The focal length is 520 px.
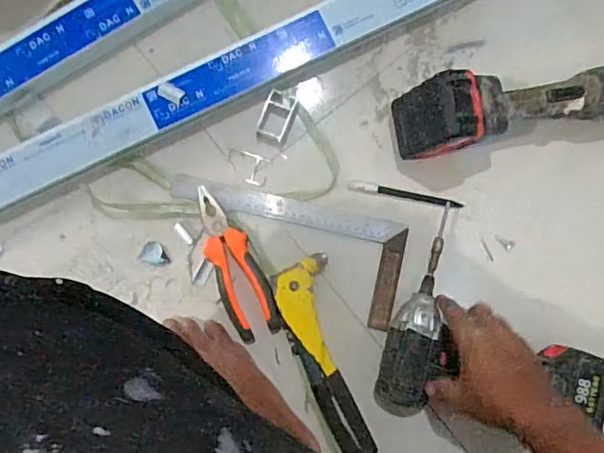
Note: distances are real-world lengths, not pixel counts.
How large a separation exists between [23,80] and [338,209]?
0.41 meters

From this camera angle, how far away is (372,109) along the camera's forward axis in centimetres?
67.0

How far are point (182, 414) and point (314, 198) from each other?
40.5cm

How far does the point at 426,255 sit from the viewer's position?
640 mm

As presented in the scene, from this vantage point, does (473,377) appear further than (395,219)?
No

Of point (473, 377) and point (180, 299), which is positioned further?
point (180, 299)

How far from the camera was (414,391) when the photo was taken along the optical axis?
23.11 inches

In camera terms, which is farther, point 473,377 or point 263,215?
point 263,215

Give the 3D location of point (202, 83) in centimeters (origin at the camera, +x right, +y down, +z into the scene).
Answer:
(-12.0, -17.4, 63.5)

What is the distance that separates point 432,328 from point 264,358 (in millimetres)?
209

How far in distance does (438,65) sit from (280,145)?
22.9 cm

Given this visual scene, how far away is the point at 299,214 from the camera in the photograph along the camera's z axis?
2.182 ft

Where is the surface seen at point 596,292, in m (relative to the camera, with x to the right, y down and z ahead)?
(0.376, 0.085, 0.659)

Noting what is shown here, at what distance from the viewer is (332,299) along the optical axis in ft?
2.16

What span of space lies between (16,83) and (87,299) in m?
0.43

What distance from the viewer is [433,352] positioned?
1.951ft

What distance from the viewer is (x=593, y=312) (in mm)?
655

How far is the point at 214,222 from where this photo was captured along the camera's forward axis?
0.65 m

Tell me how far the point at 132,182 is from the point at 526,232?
0.51m

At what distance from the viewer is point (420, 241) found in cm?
64.4

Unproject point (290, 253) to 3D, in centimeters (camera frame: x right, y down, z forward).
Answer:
(-1.5, 3.4, 66.3)
